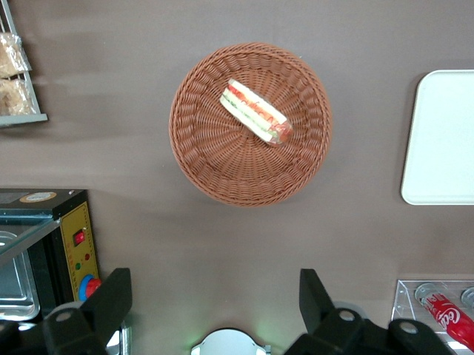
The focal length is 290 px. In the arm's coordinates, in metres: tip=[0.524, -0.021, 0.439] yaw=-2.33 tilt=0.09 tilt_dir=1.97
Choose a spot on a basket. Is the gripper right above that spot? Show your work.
Basket: pixel (224, 159)
Where the gripper would land: (239, 154)
Offset right in the image ≈ -0.029 m
Offset up in the image ≈ -0.009 m
Image right, in the arm's axes = (cos(yaw), sin(yaw)) = (cos(-2.33), sin(-2.33)) = (-0.688, -0.725)
Image up, in the arm's axes = (-sin(yaw), cos(yaw)) = (0.725, -0.688)
Move = offset right × image right + offset up × image up = -0.029 × (-0.688, -0.725) + (-0.009) × (0.725, -0.688) = (0.013, 0.027) m
Target = tip + move = (0.524, -0.021) + (0.013, 0.027) = (0.537, 0.006) m
Distance to move = √(0.013² + 0.027²) = 0.030 m
Lined up (within 0.02 m)? 0.030 ≥ 0.02, so no
